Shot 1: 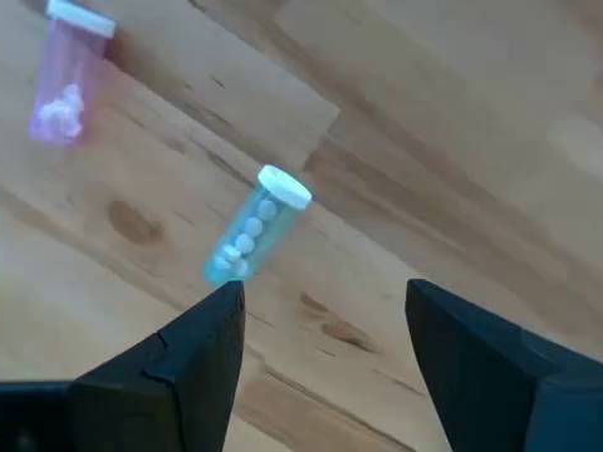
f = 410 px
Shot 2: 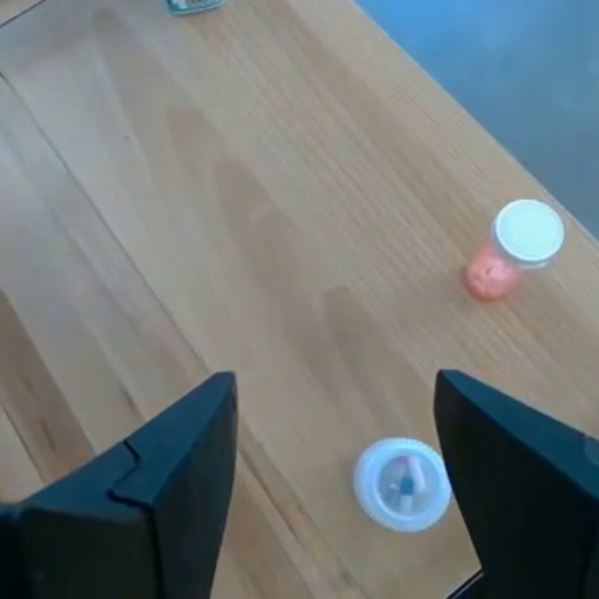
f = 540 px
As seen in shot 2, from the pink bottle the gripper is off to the left.
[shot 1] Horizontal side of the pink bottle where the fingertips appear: right
